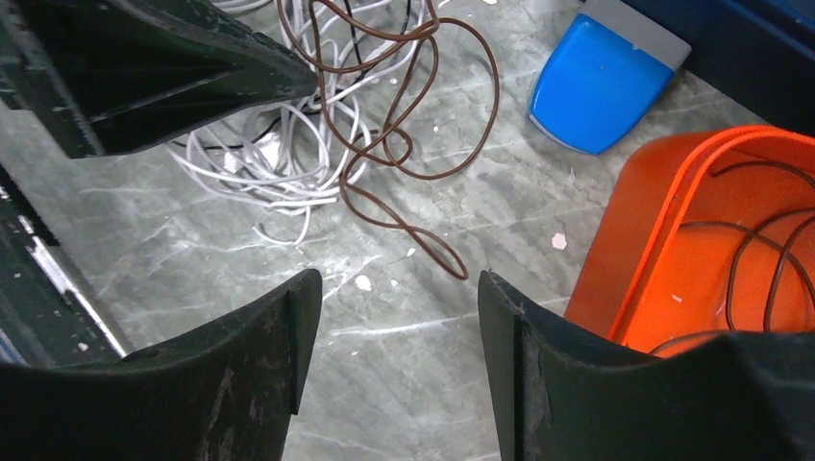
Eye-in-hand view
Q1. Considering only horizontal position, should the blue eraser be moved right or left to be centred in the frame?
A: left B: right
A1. A

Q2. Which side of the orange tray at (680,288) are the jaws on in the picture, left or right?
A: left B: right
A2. A

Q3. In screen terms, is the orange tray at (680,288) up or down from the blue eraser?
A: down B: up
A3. A

